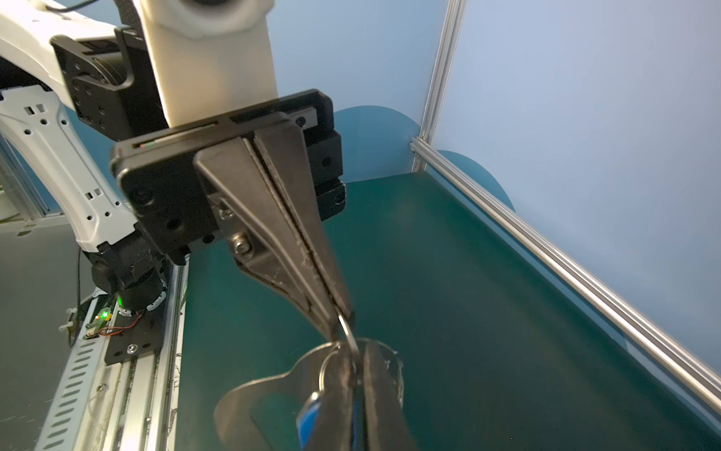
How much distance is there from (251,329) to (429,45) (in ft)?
2.607

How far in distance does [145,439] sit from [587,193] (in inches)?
30.85

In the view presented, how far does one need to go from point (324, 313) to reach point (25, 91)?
43.0 centimetres

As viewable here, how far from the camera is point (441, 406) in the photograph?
429mm

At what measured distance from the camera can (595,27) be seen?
46.8cm

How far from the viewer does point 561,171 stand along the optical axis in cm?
57.3

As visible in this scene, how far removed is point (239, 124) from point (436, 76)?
2.725 feet

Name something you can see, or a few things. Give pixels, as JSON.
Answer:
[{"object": "keyring", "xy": [250, 394]}, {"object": "shiny blue-tinged keys", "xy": [309, 409]}]

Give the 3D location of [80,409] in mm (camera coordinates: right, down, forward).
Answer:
(-364, 222, 373)

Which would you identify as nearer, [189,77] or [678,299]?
[189,77]

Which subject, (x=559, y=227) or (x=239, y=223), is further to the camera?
(x=559, y=227)

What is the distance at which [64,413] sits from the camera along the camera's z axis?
36.9cm

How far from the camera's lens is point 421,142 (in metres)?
0.891

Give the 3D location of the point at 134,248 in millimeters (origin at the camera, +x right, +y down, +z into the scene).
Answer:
(-329, 31, 398)

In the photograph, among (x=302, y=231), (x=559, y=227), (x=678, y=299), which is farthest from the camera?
(x=559, y=227)

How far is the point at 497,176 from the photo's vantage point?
71.3 centimetres

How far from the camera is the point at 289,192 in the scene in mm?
104

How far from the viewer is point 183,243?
126 mm
